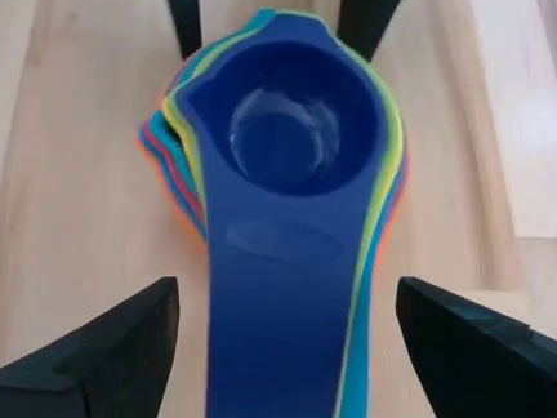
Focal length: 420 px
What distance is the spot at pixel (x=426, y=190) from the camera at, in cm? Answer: About 20.4 cm from the camera.
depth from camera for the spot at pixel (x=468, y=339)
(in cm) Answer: Around 7.9 cm.
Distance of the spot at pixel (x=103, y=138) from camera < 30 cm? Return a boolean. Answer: true
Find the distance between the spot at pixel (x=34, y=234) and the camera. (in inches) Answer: Its depth is about 6.5 in.
